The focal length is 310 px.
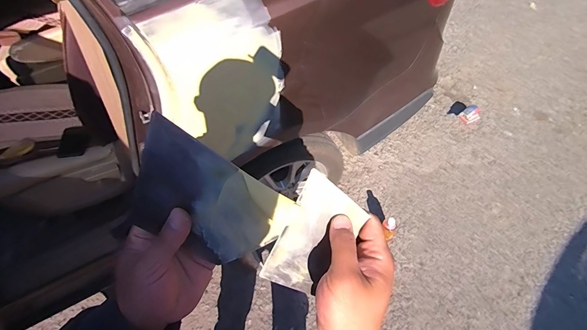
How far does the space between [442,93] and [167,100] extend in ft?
6.172

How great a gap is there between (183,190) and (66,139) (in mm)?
1155

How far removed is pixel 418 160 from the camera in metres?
1.785

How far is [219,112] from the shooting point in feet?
2.793

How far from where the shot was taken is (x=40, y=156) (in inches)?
42.10

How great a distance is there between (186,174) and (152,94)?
64.0cm

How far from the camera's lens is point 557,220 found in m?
1.525

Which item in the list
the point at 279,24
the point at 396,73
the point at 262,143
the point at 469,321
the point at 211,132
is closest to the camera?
the point at 279,24

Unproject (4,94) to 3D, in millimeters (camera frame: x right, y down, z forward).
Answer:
(-1132, -277, 1210)

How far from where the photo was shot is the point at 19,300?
3.711 feet

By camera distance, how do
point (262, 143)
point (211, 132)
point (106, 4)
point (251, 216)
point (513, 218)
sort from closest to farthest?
point (251, 216)
point (106, 4)
point (211, 132)
point (262, 143)
point (513, 218)

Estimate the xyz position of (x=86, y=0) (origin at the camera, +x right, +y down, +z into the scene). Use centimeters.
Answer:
(-44.0, -35.1, 65.7)

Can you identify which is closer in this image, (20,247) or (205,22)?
(205,22)

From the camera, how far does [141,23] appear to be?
0.665m

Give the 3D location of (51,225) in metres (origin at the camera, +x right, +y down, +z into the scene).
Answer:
(-0.945, 0.237, 1.204)

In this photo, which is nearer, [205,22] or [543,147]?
[205,22]

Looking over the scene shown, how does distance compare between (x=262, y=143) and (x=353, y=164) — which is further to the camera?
(x=353, y=164)

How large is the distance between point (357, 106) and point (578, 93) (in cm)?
186.8

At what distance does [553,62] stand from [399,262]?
1.926 m

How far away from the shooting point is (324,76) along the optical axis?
3.117 ft

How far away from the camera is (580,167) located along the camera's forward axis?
170.3 cm

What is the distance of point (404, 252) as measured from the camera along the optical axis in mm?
1503

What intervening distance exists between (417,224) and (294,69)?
1100mm
